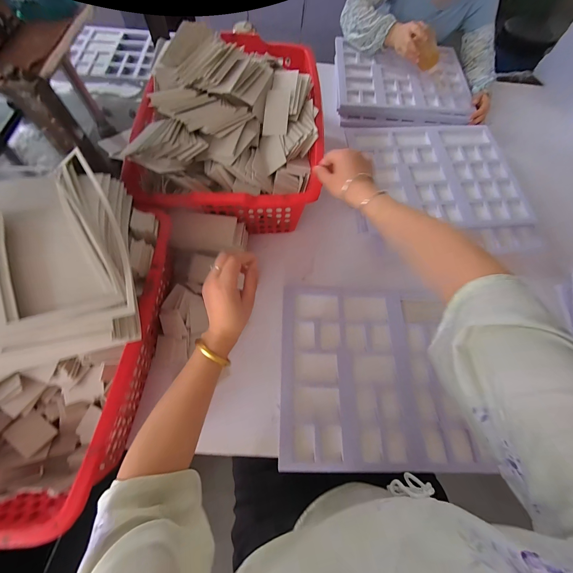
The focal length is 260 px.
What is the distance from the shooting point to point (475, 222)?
642mm

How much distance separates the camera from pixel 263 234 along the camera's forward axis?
0.62 metres

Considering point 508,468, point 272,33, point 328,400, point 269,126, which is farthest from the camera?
point 272,33

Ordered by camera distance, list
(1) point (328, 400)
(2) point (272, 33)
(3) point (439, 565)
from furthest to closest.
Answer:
1. (2) point (272, 33)
2. (1) point (328, 400)
3. (3) point (439, 565)

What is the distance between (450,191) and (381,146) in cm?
21.9

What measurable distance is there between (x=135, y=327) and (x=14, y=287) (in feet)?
0.46

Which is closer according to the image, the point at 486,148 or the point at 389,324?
the point at 389,324

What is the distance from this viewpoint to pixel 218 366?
358mm

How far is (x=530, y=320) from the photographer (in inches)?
8.86

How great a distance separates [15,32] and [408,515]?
749 millimetres

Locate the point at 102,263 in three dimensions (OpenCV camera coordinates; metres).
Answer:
(-0.243, -0.030, 0.341)

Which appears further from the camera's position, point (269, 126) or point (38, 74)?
point (269, 126)

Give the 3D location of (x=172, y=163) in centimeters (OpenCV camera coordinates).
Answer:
(-21.2, -22.9, 47.9)

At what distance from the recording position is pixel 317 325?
0.56 meters

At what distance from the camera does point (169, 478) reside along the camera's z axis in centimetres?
30.2

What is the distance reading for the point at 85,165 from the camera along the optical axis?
0.39 meters

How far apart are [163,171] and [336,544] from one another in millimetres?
574

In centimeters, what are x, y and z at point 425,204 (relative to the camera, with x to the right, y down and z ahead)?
(34.8, -20.6, 64.5)

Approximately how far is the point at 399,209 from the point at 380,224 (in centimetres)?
3.4

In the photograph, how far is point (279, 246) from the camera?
62.4cm

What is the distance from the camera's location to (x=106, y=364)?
1.279 ft

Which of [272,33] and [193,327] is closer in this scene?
[193,327]

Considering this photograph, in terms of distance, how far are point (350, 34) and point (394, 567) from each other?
126.4 centimetres
